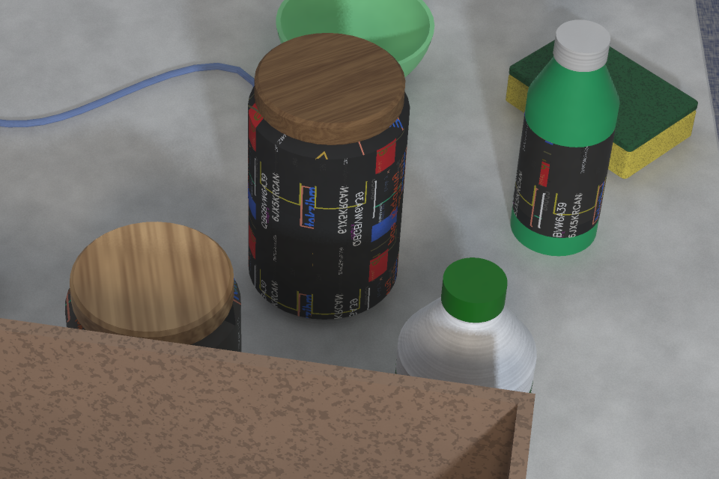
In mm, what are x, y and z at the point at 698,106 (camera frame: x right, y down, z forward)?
(220, -86, 1186)

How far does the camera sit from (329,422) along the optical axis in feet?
2.611

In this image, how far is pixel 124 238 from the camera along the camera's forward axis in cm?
93.4

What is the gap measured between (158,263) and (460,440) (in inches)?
8.26

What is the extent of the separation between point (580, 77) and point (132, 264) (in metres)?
0.269

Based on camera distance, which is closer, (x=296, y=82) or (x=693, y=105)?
(x=296, y=82)

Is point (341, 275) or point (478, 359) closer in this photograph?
point (478, 359)

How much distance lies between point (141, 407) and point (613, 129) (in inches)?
13.90

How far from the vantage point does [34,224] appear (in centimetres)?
108.1

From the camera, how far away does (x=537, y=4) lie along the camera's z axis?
4.134ft

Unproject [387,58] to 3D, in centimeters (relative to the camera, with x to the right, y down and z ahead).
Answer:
(1.5, -9.7, 97.4)

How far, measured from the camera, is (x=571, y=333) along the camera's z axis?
103.5 centimetres

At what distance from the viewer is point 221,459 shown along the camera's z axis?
82.5cm

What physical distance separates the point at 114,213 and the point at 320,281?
0.156 metres

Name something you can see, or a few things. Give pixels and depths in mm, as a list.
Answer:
- bottle (566, 144): 1020 mm

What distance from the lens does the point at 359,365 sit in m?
1.010

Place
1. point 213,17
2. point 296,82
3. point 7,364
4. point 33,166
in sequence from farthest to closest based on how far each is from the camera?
point 213,17 > point 33,166 > point 296,82 > point 7,364

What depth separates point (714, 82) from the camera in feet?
8.843
